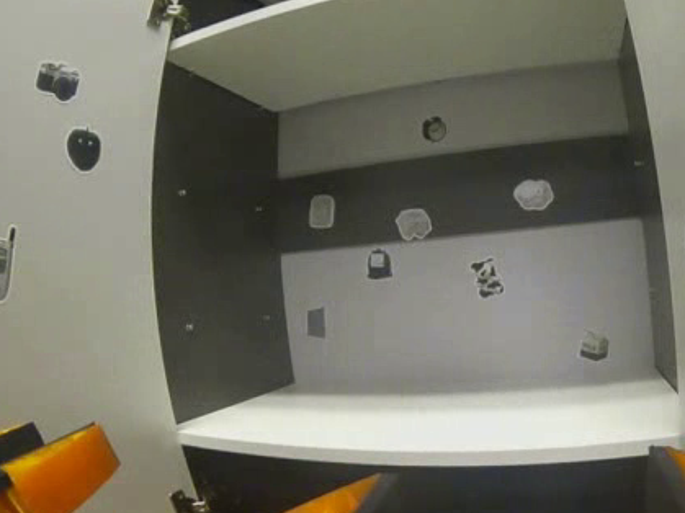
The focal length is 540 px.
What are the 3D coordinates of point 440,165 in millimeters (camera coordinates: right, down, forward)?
(141, -151, 748)

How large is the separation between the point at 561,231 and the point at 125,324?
565mm

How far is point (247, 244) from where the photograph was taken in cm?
74.8

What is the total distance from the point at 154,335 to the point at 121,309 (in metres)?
0.059

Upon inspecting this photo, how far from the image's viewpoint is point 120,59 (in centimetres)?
49.2

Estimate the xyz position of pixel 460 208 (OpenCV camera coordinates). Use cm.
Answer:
(16.8, -7.9, 73.5)

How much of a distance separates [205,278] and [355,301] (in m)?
0.252

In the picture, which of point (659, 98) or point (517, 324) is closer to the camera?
point (659, 98)

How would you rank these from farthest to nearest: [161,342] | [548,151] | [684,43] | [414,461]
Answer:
[548,151] > [161,342] > [414,461] > [684,43]

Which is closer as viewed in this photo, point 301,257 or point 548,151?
point 548,151

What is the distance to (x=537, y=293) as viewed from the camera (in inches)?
27.02

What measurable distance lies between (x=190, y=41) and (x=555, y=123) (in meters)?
0.504

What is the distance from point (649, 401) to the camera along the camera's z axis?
0.438 metres

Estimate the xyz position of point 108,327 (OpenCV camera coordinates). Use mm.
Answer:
(-237, 77, 482)

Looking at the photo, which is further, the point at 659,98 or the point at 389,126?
the point at 389,126

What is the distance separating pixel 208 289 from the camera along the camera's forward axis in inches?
25.58

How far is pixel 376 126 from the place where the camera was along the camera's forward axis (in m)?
0.790

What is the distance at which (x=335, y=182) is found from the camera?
2.673ft

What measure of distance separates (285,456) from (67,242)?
0.301 metres

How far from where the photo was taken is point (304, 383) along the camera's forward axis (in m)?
0.824

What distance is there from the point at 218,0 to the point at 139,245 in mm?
390

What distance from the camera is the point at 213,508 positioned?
0.556 m

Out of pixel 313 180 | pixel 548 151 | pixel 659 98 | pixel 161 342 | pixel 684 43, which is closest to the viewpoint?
pixel 684 43
